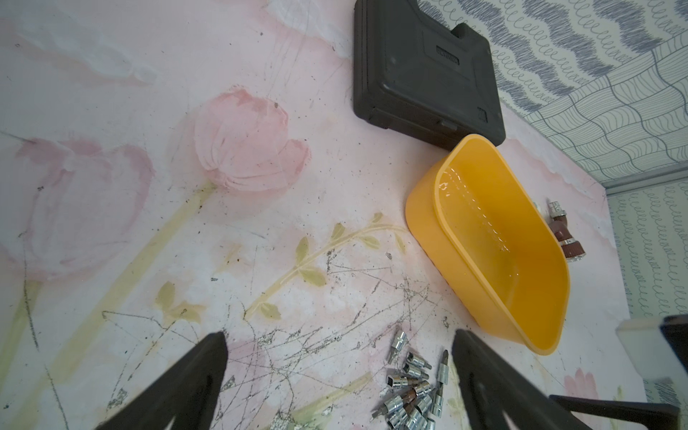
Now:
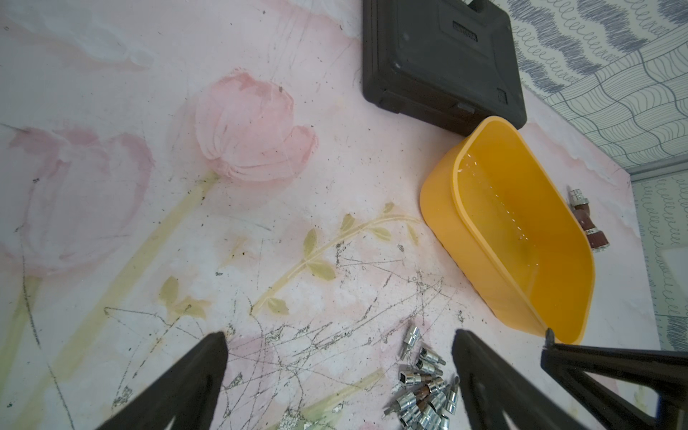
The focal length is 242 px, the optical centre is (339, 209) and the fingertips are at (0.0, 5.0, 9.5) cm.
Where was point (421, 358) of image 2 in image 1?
[408, 363]
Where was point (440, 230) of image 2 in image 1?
[424, 240]
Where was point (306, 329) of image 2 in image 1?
[297, 333]
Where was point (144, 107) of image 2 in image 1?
[146, 120]
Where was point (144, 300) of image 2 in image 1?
[141, 304]
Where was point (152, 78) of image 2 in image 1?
[155, 93]
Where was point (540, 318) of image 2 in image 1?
[517, 326]
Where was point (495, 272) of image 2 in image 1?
[475, 281]
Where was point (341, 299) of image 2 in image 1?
[331, 304]
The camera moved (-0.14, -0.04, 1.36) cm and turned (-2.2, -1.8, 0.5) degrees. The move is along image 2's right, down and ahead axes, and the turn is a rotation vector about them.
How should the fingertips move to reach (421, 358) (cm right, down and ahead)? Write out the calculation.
Match in image 1: (408, 363)
Lens distortion: small
Corrected for the turn = (408, 363) rotated by (2.2, 1.8, -0.5) degrees = (416, 351)
Parallax in y = 351 − 358 = -7 px, too small to triangulate
Estimated depth ≈ 25.0 cm
Right of the camera ≈ 8.5 cm
Down from the camera ≈ 14.5 cm
From the fingertips = (right, down, depth) − fingertips = (8.5, 14.5, 25.0) − (0.0, 5.0, 9.5) = (8.5, 9.5, 15.5) cm
Between the fingers? no
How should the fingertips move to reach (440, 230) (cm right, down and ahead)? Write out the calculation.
Match in image 1: (424, 240)
Lens distortion: small
Corrected for the turn = (424, 240) rotated by (2.2, 1.8, -0.5) degrees = (432, 230)
Parallax in x = 432 − 440 = -8 px, too small to triangulate
Estimated depth ≈ 27.6 cm
Right of the camera = (x − centre x) × depth ÷ focal length = (440 − 339) × 27.6 ÷ 242 = 11.5 cm
Down from the camera = (y − centre y) × depth ÷ focal length = (230 − 209) × 27.6 ÷ 242 = 2.4 cm
From the fingertips = (right, down, depth) − fingertips = (11.5, 2.4, 27.6) − (0.0, 5.0, 9.5) = (11.5, -2.6, 18.1) cm
Between the fingers? no
